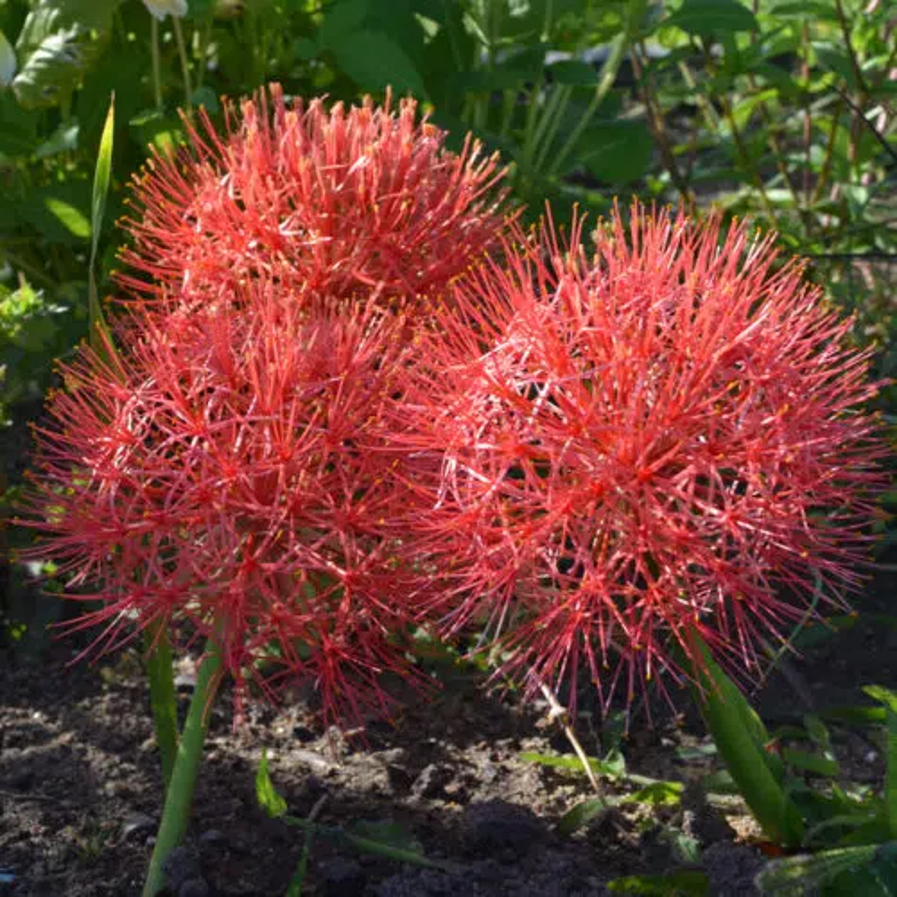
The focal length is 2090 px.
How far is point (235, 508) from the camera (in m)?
0.719
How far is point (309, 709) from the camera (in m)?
0.951
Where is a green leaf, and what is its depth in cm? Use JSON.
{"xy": [97, 221], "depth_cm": 79.1}
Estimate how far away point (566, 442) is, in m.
0.698
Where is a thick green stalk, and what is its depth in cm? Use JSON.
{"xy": [745, 748], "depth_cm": 76.3}
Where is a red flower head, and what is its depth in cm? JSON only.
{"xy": [639, 451], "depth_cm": 69.4}
